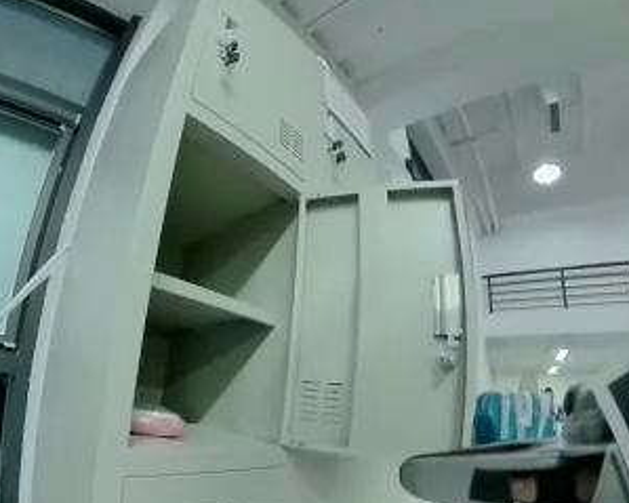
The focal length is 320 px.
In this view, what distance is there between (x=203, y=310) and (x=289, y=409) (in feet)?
0.67

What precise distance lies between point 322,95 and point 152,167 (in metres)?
0.55

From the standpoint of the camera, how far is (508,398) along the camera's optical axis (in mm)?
1662

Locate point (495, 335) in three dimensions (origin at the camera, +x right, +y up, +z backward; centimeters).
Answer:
(345.6, -135.6, -582.6)

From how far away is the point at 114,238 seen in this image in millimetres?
344

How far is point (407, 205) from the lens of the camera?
542mm

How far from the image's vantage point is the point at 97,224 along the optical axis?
16.87 inches

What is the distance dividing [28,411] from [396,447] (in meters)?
0.88

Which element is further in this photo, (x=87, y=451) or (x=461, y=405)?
(x=461, y=405)

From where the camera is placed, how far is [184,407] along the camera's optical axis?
58.1 centimetres

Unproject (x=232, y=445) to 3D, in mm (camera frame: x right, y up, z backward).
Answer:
(-98, -251, -352)

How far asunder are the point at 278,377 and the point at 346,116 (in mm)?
675

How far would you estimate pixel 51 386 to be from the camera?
0.36 meters

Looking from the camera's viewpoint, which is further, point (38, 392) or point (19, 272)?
point (19, 272)

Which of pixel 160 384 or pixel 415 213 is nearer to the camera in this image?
pixel 415 213

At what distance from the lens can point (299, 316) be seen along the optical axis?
1.628ft

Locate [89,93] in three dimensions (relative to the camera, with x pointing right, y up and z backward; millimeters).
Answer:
(-790, 673, -1041)

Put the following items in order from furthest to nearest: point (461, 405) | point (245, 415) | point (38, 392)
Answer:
point (38, 392), point (245, 415), point (461, 405)

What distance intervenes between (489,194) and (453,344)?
6.95m

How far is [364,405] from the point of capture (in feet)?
1.34

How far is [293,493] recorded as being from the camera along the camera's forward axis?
389 millimetres

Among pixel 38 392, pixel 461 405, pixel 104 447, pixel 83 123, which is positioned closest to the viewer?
pixel 104 447

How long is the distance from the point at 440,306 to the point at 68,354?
537mm
